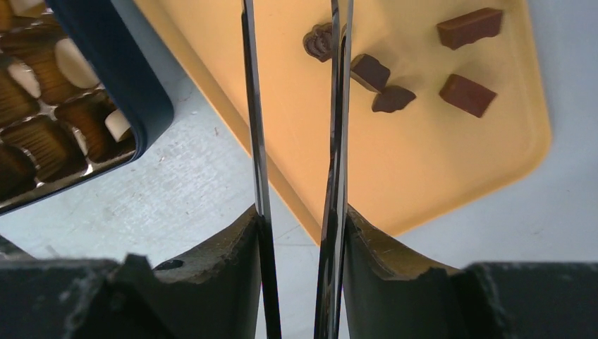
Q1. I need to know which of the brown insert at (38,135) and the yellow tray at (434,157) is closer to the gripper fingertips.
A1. the yellow tray

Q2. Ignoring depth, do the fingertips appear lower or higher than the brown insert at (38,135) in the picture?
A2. lower

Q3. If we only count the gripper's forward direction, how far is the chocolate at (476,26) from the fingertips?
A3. 11.9 cm

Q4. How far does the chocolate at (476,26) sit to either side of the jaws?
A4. 11.7 cm right

